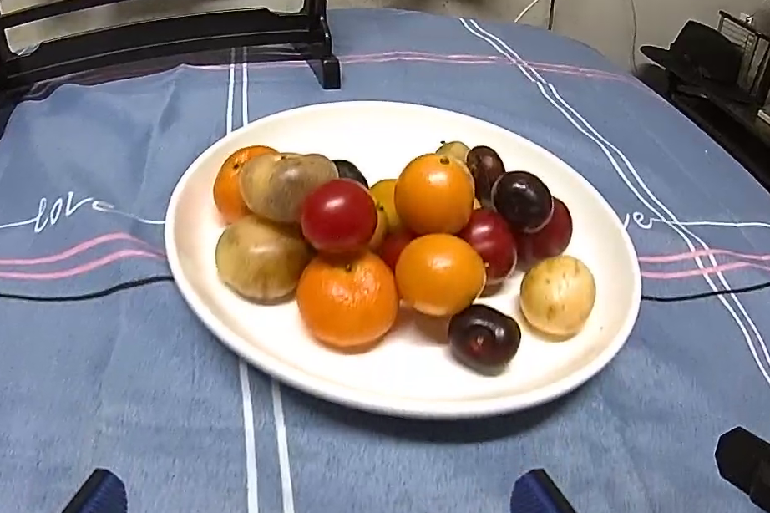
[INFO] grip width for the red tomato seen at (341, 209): 3.1 centimeters
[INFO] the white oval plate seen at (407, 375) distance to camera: 22.1 centimeters
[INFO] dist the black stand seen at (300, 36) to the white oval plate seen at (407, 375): 41.2 centimeters
